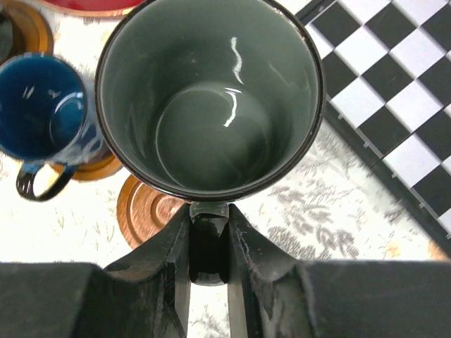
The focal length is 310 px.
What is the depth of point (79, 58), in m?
0.339
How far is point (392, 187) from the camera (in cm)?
27.8
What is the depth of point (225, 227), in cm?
11.0
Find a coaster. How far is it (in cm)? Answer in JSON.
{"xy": [146, 207], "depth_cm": 31.2}
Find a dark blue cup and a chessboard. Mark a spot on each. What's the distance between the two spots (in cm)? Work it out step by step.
Dark blue cup: pixel (39, 105), depth ≈ 29.1 cm
Chessboard: pixel (414, 52), depth ≈ 28.2 cm
Difference across the image ≈ 35.9 cm
Depth difference = 29.1 − 28.2 = 0.9 cm
Total distance = √(difference across the image² + depth difference²) = √(35.9² + 0.9²) = 35.9 cm
